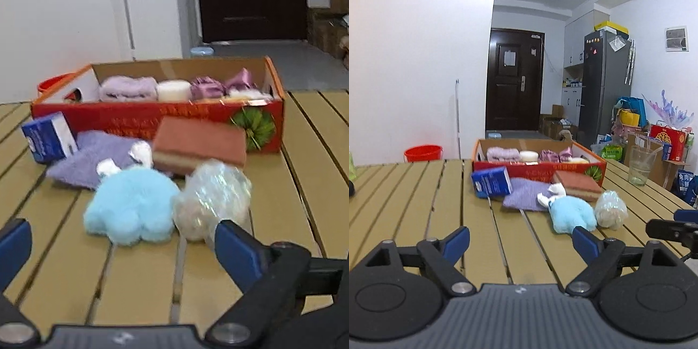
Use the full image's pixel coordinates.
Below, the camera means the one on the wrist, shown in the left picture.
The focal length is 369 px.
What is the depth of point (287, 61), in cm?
277.6
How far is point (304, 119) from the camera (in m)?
0.493
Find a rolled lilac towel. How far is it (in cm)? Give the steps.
Position in the image: (127, 87)
Endpoints: (99, 88), (156, 88)
Size in the image = 156 - 99 = 57 px
Actual size ≈ 10.0 cm
Depth = focal length × actual size / size in the image = 369 × 10.0 / 57 = 64.7 cm
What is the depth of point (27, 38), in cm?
182.7
